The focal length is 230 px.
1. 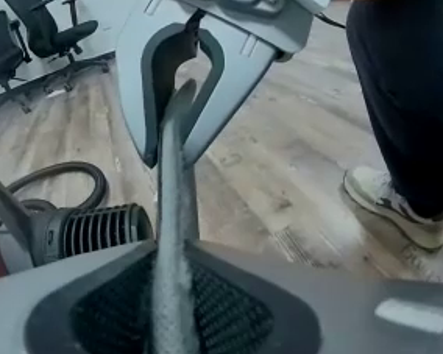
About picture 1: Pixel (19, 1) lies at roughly 112.2 cm from the camera.
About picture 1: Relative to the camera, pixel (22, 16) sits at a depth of 116.2 cm.
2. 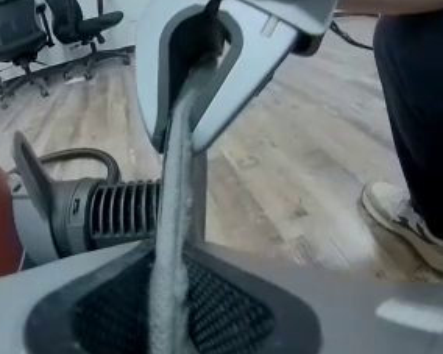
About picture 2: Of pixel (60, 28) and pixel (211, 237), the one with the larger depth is pixel (60, 28).
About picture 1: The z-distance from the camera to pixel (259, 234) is 58.2 cm.
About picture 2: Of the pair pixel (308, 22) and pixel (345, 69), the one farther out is pixel (345, 69).
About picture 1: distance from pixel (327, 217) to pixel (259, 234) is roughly 17.1 cm
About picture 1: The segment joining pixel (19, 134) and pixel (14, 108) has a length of 77.4 cm.
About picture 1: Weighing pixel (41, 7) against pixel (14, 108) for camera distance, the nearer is pixel (41, 7).
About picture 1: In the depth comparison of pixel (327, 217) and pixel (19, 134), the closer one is pixel (327, 217).
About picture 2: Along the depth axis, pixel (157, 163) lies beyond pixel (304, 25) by 66.9 cm.
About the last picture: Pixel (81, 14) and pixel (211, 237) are 235.3 cm apart.
